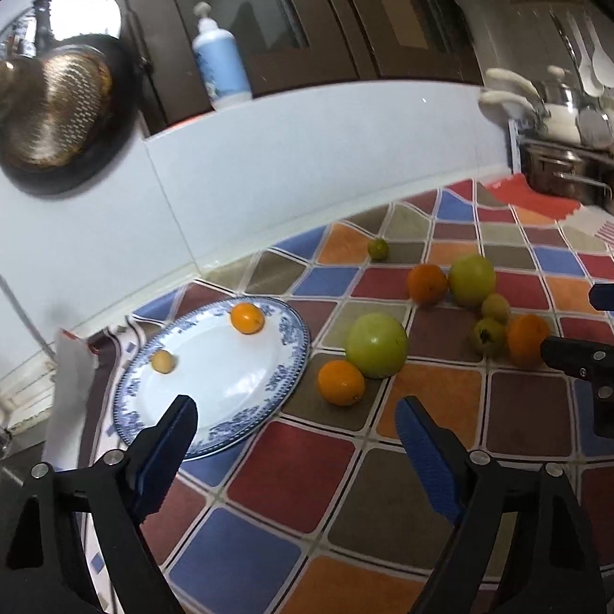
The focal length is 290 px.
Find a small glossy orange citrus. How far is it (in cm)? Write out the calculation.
Position in the image: (341, 384)
Opposite edges: (317, 382), (364, 382)
Size in pixels = 364 - 317 = 47 px
Physical size ~ 3.3 cm
Distance = focal length * physical size / size in pixels = 290 * 3.3 / 47 = 20.4 cm
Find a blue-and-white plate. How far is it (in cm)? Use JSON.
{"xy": [239, 378], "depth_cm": 25.4}
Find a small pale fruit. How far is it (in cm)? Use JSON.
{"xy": [496, 308], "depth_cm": 20.3}
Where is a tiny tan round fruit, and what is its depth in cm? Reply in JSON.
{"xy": [163, 361], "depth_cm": 28.4}
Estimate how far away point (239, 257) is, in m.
0.388
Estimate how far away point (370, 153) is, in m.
0.386
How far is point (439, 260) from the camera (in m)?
0.321
